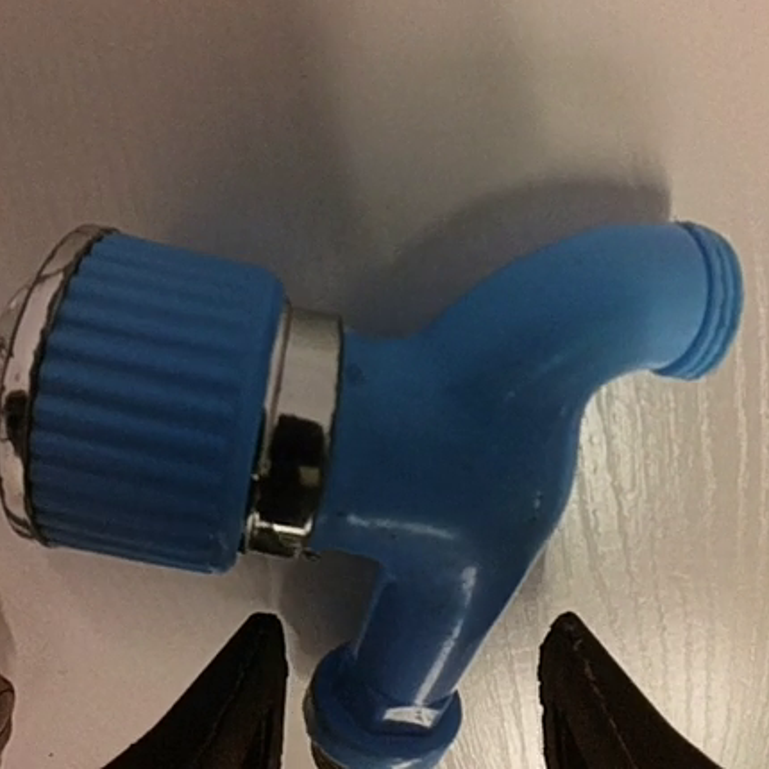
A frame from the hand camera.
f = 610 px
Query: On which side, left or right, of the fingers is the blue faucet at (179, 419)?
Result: left
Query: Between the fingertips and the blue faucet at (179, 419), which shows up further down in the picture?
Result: the fingertips
